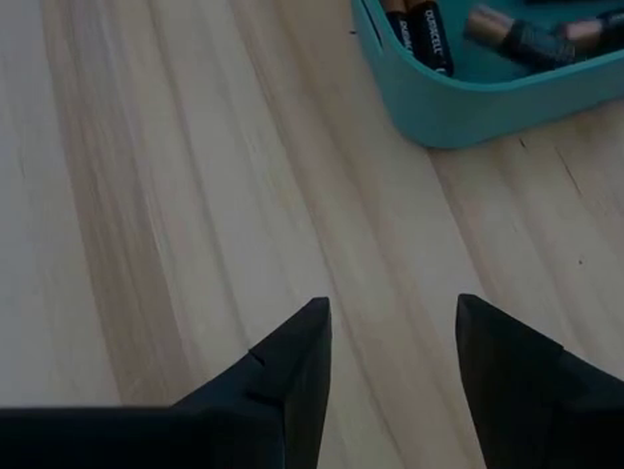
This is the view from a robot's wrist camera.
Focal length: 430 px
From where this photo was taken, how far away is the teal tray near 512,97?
12.8 centimetres
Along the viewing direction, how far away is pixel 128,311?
17.0 centimetres
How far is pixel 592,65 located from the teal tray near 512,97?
2.3 centimetres
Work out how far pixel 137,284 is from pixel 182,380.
4.1 centimetres
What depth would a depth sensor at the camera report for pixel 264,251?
17.3 centimetres
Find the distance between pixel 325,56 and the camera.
19.5 centimetres
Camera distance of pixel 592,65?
12.1 centimetres
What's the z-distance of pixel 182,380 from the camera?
16.2 centimetres
